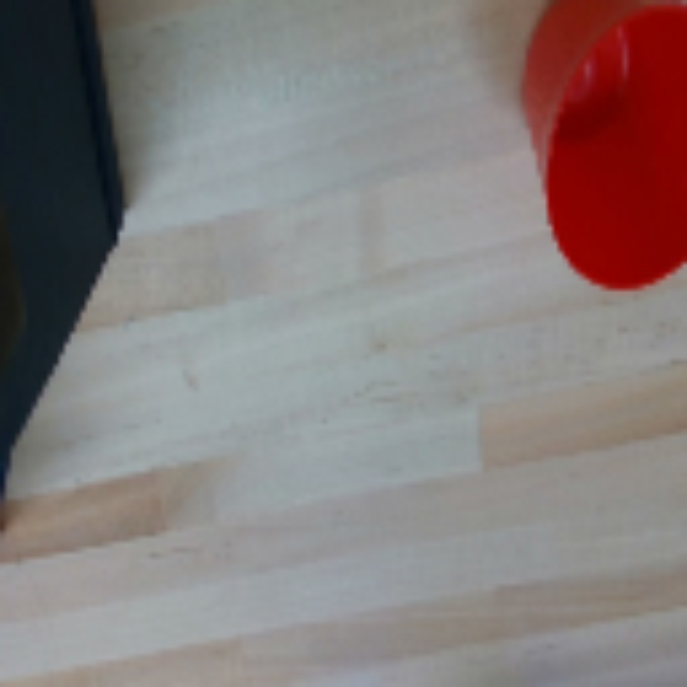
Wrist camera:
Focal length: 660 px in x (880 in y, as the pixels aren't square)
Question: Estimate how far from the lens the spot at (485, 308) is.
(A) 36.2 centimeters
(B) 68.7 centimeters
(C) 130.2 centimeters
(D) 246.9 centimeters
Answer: (A)

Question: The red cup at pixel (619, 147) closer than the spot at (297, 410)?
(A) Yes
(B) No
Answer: (A)

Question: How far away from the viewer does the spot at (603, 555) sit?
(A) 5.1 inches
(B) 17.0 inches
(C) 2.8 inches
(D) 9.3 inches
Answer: (B)

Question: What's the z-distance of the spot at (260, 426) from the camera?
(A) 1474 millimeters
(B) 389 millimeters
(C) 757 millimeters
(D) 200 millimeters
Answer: (B)

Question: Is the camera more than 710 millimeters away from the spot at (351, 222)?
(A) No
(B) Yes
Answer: (A)

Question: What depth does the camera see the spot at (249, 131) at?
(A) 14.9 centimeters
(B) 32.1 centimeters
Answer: (B)

